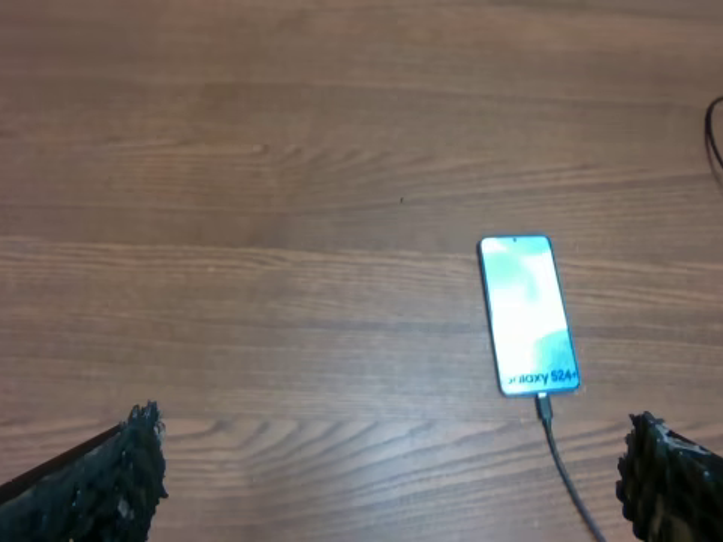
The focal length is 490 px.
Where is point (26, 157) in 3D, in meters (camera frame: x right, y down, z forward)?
(-0.336, -0.115, 0.516)

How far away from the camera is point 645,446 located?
8.8 cm

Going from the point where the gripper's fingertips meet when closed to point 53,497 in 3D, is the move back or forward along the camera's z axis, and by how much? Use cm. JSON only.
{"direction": "back", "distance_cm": 2.4}

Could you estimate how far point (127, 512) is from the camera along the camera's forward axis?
0.089 meters

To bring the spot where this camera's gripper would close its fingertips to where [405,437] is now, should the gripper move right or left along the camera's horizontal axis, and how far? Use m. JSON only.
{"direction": "right", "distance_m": 0.033}

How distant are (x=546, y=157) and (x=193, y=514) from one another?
0.490 meters

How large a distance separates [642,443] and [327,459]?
14.07 inches

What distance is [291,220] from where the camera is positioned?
0.498m

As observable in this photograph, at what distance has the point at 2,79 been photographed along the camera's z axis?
0.553m

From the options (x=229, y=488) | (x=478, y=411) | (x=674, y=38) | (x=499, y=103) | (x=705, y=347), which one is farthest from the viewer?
(x=674, y=38)

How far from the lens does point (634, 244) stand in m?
0.499

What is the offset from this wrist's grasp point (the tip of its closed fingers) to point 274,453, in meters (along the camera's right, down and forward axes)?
(-0.078, 0.119, 0.319)

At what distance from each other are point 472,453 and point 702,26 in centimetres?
65.7

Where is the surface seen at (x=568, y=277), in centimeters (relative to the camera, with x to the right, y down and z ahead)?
(21.1, 0.7, 48.3)

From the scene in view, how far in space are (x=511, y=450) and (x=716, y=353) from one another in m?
0.237

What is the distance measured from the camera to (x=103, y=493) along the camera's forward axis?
0.268 feet

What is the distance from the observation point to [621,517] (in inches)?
15.71

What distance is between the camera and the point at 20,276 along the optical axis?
0.468 meters

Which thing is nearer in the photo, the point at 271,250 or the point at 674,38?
the point at 271,250

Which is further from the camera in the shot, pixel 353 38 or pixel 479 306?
pixel 353 38

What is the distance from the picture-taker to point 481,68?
58.6 centimetres

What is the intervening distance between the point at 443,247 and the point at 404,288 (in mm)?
60

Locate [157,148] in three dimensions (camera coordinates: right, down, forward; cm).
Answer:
(-21.1, -12.8, 52.6)

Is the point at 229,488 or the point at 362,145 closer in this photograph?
the point at 229,488

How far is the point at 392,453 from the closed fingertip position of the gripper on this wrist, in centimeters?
34.4

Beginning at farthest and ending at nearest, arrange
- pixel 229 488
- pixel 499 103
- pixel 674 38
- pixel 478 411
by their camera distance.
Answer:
pixel 674 38, pixel 499 103, pixel 478 411, pixel 229 488

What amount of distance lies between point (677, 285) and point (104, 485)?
1.792 ft
